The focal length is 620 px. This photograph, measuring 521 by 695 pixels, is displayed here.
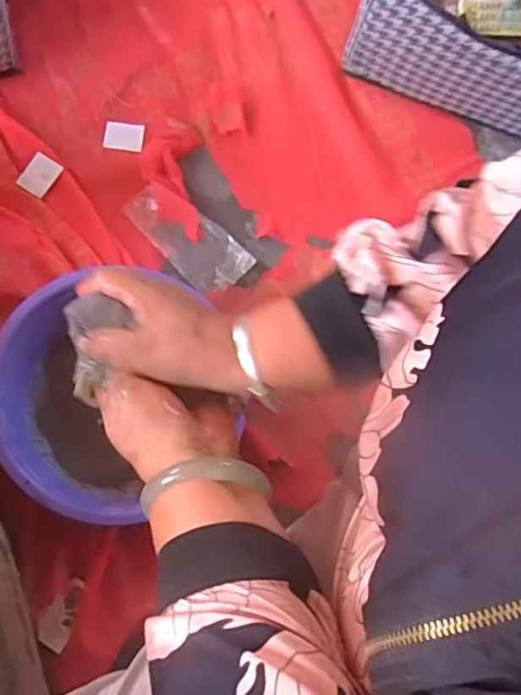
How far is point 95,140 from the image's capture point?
886 mm

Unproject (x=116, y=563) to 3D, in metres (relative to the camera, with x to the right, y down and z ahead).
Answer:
(-0.178, 0.259, 0.716)

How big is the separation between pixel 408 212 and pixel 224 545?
721 millimetres

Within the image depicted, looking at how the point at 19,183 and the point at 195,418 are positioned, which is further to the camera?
the point at 19,183

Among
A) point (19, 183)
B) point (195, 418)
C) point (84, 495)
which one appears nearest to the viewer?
point (195, 418)

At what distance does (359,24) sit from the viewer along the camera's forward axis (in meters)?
0.886

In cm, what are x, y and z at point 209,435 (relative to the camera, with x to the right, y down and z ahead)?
(-3.4, 5.3, 37.0)

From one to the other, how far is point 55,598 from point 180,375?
465 millimetres

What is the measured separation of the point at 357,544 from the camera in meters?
0.320

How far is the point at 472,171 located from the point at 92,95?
57.4 cm

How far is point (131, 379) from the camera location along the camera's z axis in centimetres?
38.3

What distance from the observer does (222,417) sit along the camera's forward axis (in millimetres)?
388

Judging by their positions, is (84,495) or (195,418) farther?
(84,495)

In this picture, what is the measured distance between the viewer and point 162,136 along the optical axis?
2.881 feet

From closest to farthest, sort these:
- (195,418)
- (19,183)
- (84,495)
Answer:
1. (195,418)
2. (84,495)
3. (19,183)

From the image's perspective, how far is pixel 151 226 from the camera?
2.872 ft

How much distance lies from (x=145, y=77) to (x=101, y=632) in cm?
77.5

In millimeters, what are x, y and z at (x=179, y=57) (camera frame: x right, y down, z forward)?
(-132, -440, 946)

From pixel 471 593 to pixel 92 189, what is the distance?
2.573 feet

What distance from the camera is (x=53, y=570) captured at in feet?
2.340

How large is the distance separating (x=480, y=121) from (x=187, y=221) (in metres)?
0.470

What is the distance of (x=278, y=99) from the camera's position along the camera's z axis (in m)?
0.957
